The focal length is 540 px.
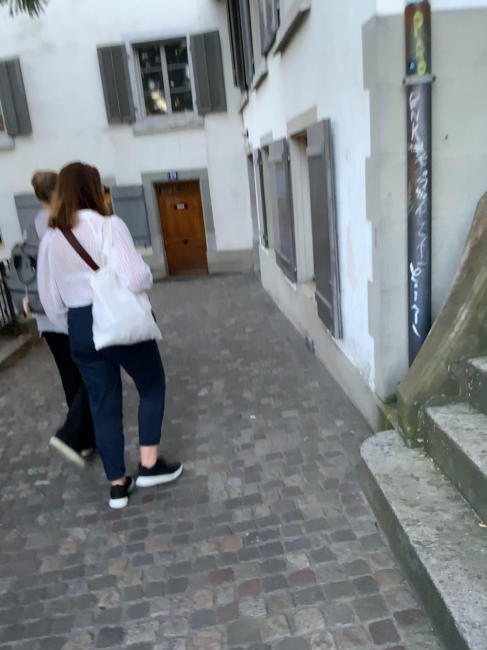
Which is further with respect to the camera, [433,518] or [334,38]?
[334,38]

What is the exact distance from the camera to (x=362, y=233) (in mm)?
2971

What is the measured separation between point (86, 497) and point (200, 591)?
1068 mm

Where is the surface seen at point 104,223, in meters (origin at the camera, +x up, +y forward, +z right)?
(0.43, 2.45, -0.63)

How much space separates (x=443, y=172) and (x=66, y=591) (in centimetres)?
255

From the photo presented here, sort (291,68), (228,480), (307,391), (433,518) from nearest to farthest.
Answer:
(433,518) < (228,480) < (307,391) < (291,68)

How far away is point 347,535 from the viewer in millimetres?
2246

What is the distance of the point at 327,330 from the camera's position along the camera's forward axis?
153 inches

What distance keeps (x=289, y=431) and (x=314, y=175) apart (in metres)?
1.85

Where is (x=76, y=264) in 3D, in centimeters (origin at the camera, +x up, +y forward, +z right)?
(24, 245, -76)

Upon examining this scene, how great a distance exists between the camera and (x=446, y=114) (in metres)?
2.61

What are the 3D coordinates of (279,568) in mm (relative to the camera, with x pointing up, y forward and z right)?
(-979, 2109, 143)

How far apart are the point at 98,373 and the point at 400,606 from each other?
5.35ft

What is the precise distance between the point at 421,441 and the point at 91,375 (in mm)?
1569

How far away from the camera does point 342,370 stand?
12.4ft

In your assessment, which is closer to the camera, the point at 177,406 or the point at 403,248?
the point at 403,248

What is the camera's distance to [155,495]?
281 centimetres

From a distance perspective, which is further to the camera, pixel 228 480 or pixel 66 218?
pixel 228 480

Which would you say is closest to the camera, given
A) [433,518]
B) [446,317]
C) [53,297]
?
[433,518]

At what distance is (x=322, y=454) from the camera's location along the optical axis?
300 cm

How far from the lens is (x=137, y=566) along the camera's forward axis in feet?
7.42

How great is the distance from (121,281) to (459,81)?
1.85 metres

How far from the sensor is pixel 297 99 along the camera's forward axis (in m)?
4.30
